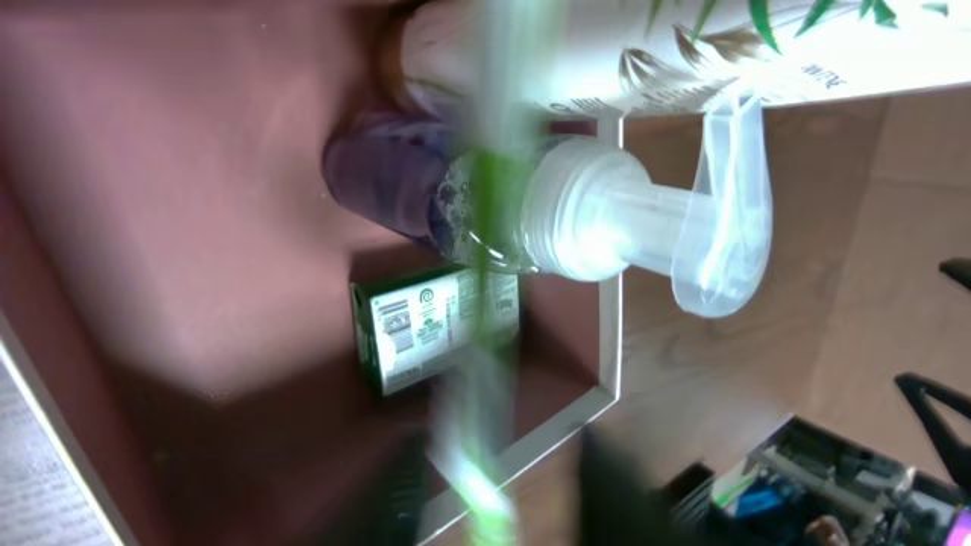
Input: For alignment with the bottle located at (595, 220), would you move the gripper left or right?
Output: right
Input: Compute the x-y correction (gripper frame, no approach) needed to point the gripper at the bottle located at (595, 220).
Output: right by 30 millimetres; up by 25 millimetres
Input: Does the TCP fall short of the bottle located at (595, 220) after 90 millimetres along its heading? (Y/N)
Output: N
